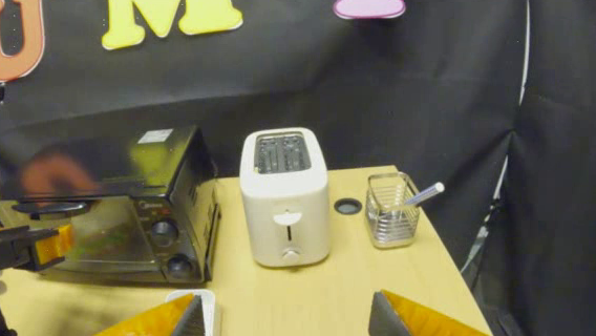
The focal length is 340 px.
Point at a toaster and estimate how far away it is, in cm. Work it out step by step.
Location: (285, 196)
Opposite edges: (242, 200), (327, 194)
Size in pixels = sqrt((327 - 242)^2 + (200 - 194)^2) = 85 px
Physical size: about 11.8 cm
Distance = focal length * physical size / size in pixels = 340 * 11.8 / 85 = 47.2 cm
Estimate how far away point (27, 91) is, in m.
0.76
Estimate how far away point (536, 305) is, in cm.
63.8
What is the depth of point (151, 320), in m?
0.12
